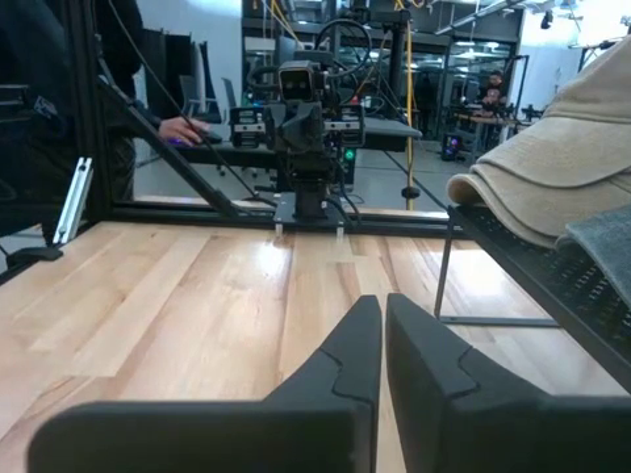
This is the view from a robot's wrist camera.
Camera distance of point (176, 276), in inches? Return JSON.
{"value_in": 22.3}
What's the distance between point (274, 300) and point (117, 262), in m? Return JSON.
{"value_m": 0.241}
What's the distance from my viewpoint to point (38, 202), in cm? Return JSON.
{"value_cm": 78.9}
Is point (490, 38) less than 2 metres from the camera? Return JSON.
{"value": false}
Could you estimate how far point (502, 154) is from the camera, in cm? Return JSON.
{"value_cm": 35.9}
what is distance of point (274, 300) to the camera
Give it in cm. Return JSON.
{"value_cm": 51.9}
